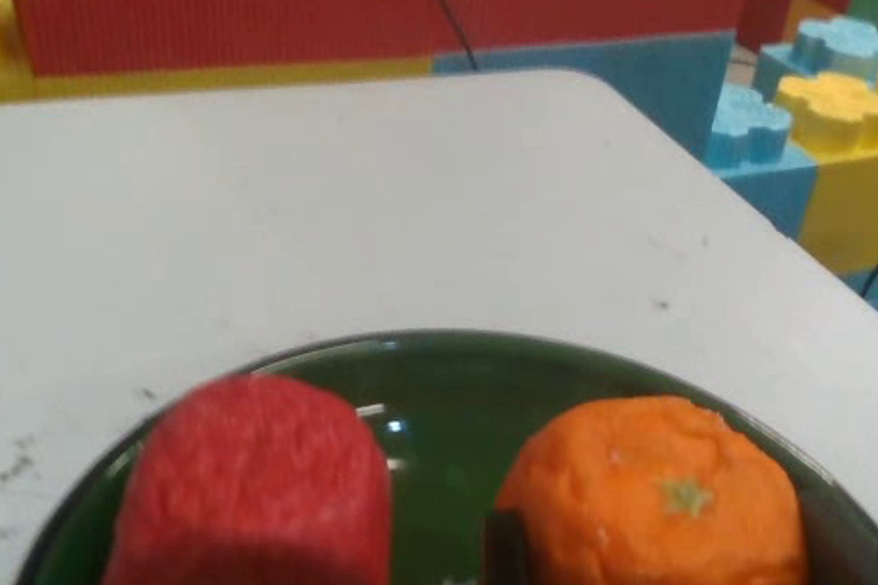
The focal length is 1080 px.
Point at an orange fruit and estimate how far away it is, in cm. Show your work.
Pixel: (657, 544)
Edge pixels: (534, 566), (806, 556)
Apparent span = √((806 − 534)² + (566 − 556)²) = 272 px
Physical span ≈ 4.3 cm
Distance from the camera = focal length × physical span / apparent span = 1080 × 4.3 / 272 = 17.1 cm
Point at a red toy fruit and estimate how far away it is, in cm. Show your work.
Pixel: (248, 527)
Edge pixels: (119, 509), (388, 574)
Apparent span = √((388 − 119)² + (574 − 509)²) = 277 px
Physical span ≈ 6.4 cm
Distance from the camera = focal length × physical span / apparent span = 1080 × 6.4 / 277 = 25.0 cm
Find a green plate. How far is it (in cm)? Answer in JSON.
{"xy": [445, 402], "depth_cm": 34.7}
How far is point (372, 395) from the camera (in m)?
0.340
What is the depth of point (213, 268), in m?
0.424
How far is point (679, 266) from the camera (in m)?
0.465
